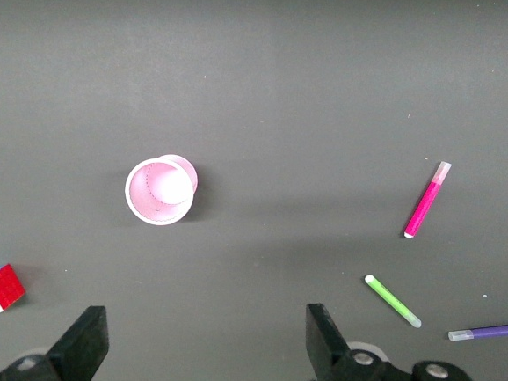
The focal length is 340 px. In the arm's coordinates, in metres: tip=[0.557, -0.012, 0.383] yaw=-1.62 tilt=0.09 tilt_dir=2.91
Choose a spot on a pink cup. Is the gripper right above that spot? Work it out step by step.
Pink cup: at (158, 190)
Where the gripper would land: (227, 193)
Error right in the picture ~ -0.109 m
Error up in the picture ~ 0.007 m
Picture right, in the arm's axes = (cos(yaw), sin(yaw)) = (cos(-1.62), sin(-1.62)) = (-0.049, -0.999)
Picture up, in the arm's axes = (-sin(yaw), cos(yaw)) = (0.999, -0.049)
Move = error right * picture right + error up * picture up = -0.109 * (-0.049, -0.999) + 0.007 * (0.999, -0.049) = (0.012, 0.109) m
New position = tip + move = (0.557, -0.012) + (0.012, 0.109) = (0.569, 0.097) m
Distance to move = sqrt(0.012**2 + 0.109**2) = 0.110 m
Lined up (within 0.02 m)? 0.110 >= 0.02, so no
